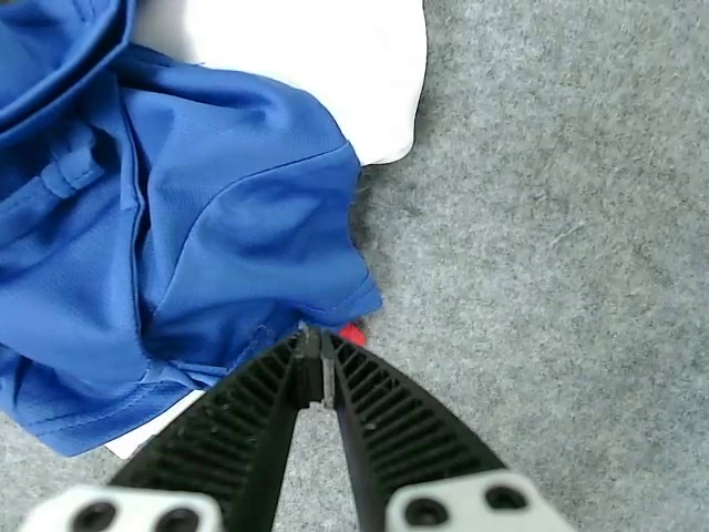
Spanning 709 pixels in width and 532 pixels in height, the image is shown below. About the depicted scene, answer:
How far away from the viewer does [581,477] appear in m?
0.279

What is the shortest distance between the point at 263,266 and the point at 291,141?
49 millimetres

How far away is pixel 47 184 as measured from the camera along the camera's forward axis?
0.161m

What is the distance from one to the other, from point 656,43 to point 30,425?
1.031 feet

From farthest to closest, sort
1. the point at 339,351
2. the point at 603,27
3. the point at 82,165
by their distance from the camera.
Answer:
the point at 603,27 → the point at 82,165 → the point at 339,351

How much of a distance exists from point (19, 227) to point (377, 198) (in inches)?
5.93

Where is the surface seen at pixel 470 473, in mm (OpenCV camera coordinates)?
(21, 34, 81)

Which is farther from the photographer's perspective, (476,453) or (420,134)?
(420,134)

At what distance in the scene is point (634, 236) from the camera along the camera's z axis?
252mm

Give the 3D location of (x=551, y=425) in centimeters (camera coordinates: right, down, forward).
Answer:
(11.3, 8.9, 27.3)

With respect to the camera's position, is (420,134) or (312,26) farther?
(420,134)

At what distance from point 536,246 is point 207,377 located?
16.9 centimetres

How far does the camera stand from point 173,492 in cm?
7.6

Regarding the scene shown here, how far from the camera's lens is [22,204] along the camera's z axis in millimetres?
161

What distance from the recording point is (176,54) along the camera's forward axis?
0.613ft

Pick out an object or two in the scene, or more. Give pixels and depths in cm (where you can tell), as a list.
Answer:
- blue shirt [167, 222]: 16.7 cm
- red shirt [352, 334]

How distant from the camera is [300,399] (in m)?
0.118

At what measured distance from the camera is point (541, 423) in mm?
273
